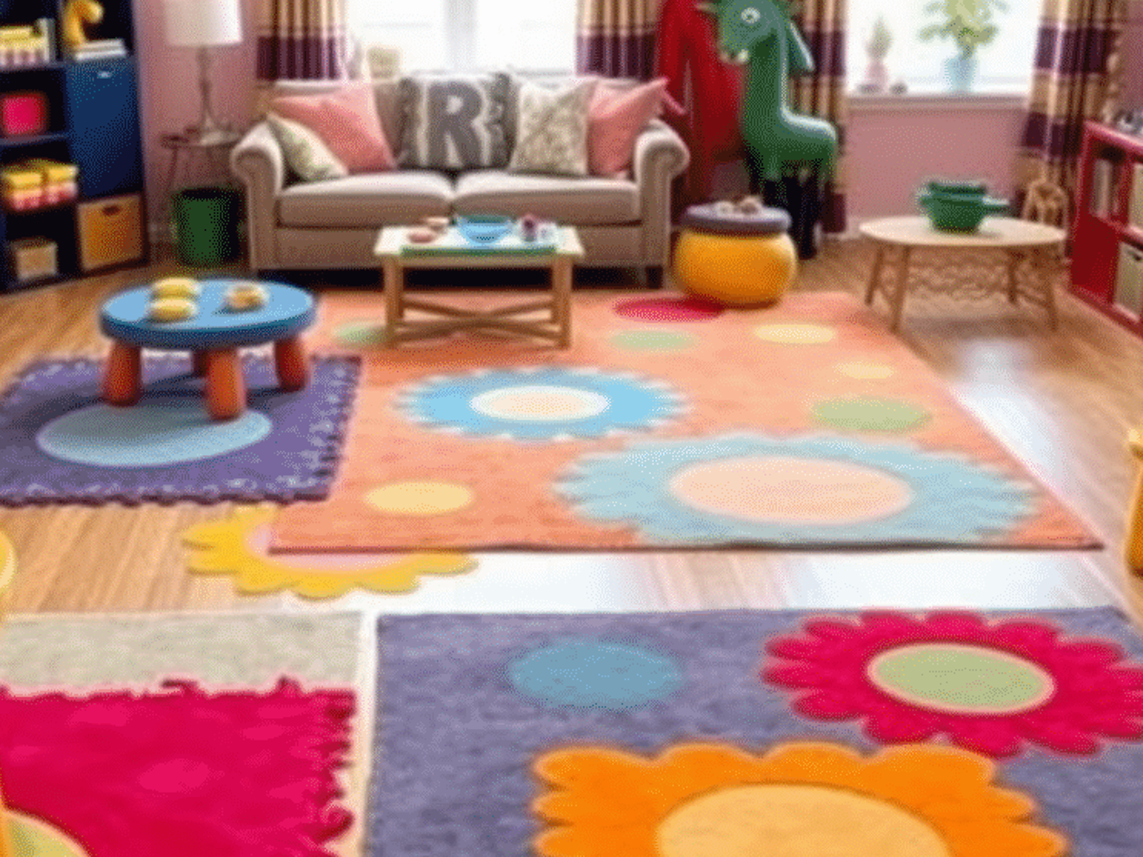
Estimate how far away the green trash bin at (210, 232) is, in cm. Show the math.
Edge pixels: (205, 185), (205, 268)
True span ≈ 35.6 cm
Apparent span = 268 - 185 = 83 px
Focal length ≈ 1610 px
Depth = focal length · true span / apparent span = 1610 · 35.6 / 83 = 690.6 cm
